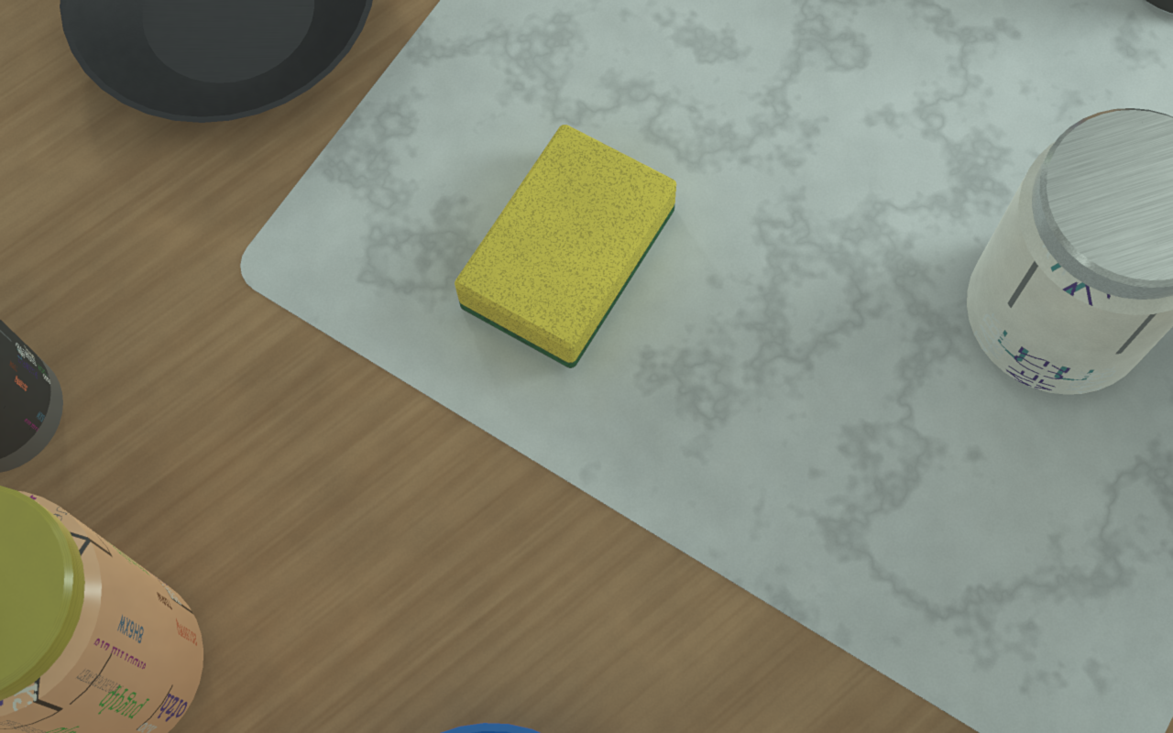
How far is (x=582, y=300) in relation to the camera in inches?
24.63

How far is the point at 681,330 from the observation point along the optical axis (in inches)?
25.54

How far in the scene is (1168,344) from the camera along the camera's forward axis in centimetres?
64.2

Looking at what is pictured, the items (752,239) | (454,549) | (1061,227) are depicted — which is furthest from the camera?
(752,239)

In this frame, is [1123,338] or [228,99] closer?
[1123,338]

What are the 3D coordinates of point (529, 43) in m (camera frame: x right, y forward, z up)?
(-0.027, 0.702, 0.154)

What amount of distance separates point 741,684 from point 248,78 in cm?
36.0

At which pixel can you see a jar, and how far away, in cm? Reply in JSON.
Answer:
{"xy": [1082, 257], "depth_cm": 53.2}

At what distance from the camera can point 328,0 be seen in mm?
704

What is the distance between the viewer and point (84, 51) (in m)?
0.68

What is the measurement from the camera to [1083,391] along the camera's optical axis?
0.63 m

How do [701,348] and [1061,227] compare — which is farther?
[701,348]

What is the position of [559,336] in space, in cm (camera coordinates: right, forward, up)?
(-1.1, 62.0, 1.3)

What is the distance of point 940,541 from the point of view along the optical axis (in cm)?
61.3

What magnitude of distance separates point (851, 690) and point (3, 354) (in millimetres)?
364

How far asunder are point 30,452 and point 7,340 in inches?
2.50

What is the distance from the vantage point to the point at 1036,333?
0.59 meters

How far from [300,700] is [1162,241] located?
0.38m
